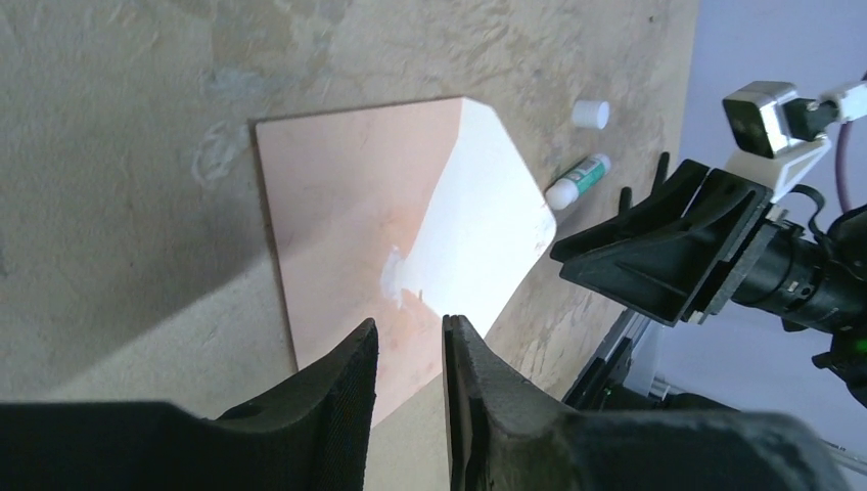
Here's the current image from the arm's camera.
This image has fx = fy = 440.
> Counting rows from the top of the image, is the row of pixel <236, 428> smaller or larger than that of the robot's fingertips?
The row number is larger for pixel <236, 428>.
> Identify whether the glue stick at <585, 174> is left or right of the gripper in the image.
I'm going with right.
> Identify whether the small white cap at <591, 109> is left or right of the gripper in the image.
I'm going with right.
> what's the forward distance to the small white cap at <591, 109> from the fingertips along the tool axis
Close to 0.203 m.
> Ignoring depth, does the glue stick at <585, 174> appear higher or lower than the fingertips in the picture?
In the picture, the glue stick at <585, 174> appears higher than the fingertips.
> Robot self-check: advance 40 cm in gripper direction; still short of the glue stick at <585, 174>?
No.
